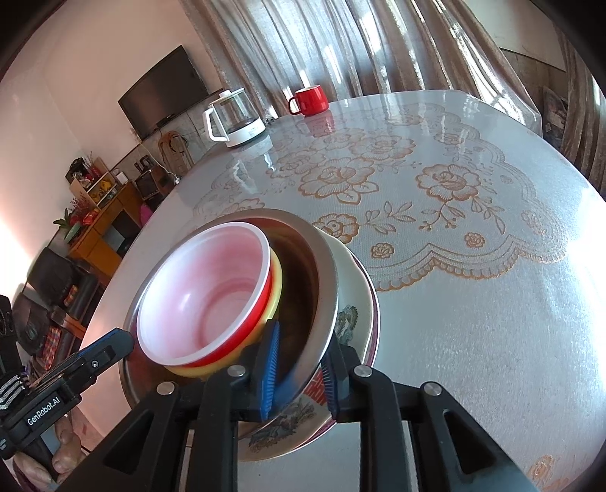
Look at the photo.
In this picture, how far from the camera is the red bowl at x=212, y=299, in inches?
7.2 in
How far apart are the surface at x=145, y=106 and the plate at x=352, y=299 in real space, point to point, in inches?
102.4 in
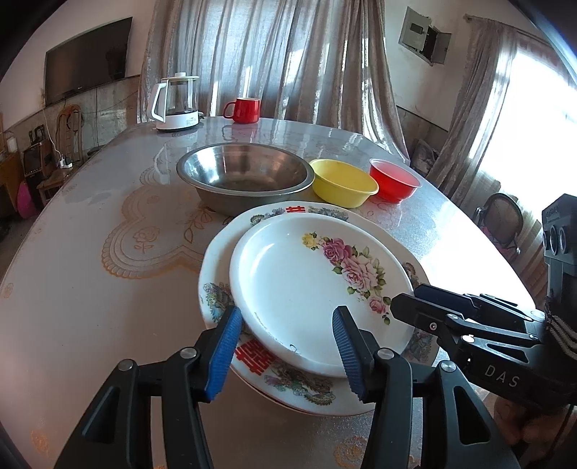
In this picture, how far from the camera is the red mug at x=243, y=110, in inches?
23.4 in
How far apart are the surface at x=373, y=173 and the surface at x=196, y=77 in real space, point to point, in inches?
21.5 in
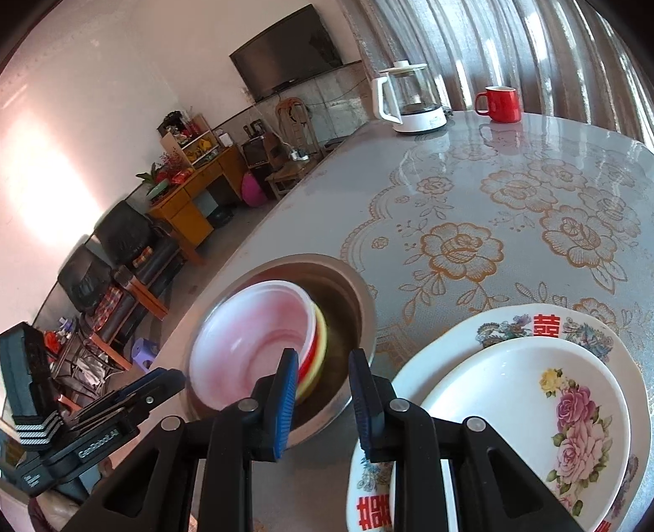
In this picture, how far from the camera is the red mug at x=500, y=104, in inches?
16.0 in
How far apart are the surface at x=339, y=138 and the steel bowl at x=366, y=305 in real space, point to point, in inches?
84.0 in
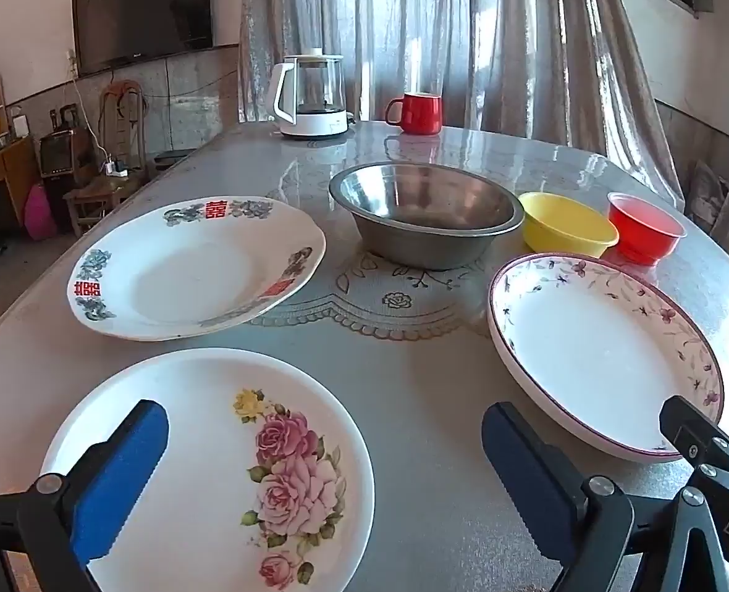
In this picture, how far from the camera is the rose plate at x=216, y=491, in inches?
5.6 in
How far apart are the surface at x=50, y=436 and the rose plate at x=216, y=491 in real space, point to point, in inches?
4.4 in
